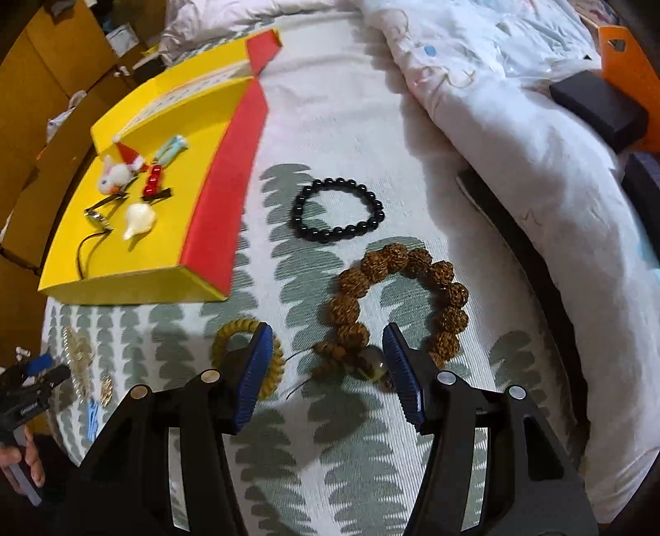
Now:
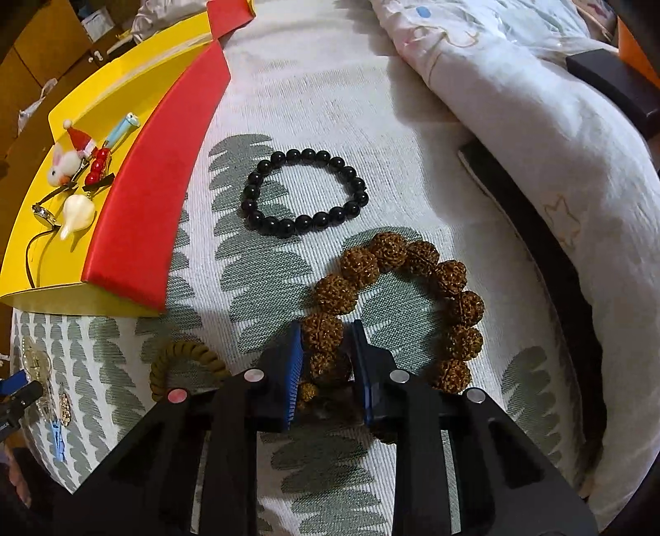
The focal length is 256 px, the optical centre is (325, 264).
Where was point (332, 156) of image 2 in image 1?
[358, 183]
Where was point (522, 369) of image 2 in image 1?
[508, 348]
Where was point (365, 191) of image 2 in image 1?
[382, 210]
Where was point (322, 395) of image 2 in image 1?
[348, 355]
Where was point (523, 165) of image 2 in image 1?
[503, 187]
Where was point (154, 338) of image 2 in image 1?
[217, 318]
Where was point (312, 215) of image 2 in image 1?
[343, 227]
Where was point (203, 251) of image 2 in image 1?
[261, 252]
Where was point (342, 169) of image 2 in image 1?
[365, 194]
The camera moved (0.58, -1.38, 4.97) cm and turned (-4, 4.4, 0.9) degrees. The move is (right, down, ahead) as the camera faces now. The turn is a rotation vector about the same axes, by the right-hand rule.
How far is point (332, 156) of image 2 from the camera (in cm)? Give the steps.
In image 1: (358, 183)
Lens distortion: too large to triangulate
Depth by eye ~ 15.5 cm
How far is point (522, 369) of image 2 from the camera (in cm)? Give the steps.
In image 1: (508, 348)
Lens distortion: too large to triangulate
Depth by eye ~ 10.7 cm
